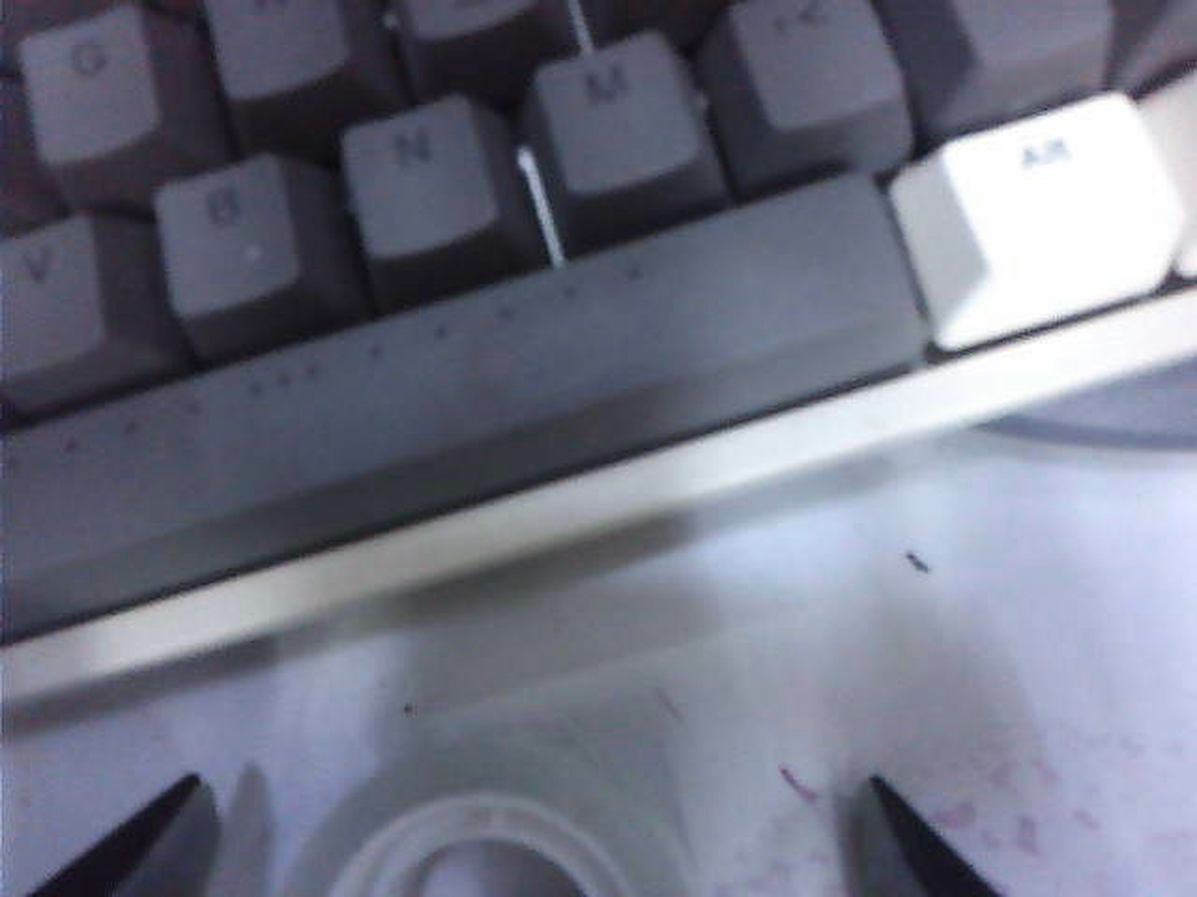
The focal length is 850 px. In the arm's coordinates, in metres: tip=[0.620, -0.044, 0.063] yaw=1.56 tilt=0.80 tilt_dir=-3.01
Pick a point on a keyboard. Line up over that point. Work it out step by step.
Keyboard: pixel (350, 303)
Where the gripper would land: (544, 784)
Error right in the picture: about -0.015 m
Error up in the picture: about 0.047 m
Picture right, in the arm's axes = (cos(yaw), sin(yaw)) = (cos(1.56), sin(1.56)) = (0.011, 1.000)
Picture up, in the arm's axes = (-sin(yaw), cos(yaw)) = (-1.000, 0.011)
Move = error right * picture right + error up * picture up = -0.015 * (0.011, 1.000) + 0.047 * (-1.000, 0.011) = (-0.047, -0.014) m
New position = tip + move = (0.620, -0.044) + (-0.047, -0.014) = (0.573, -0.058) m
Length of the move = sqrt((-0.047)^2 + (-0.014)^2) = 0.049 m
Lined up to begin with (within 0.02 m)? 0.049 >= 0.02, so no
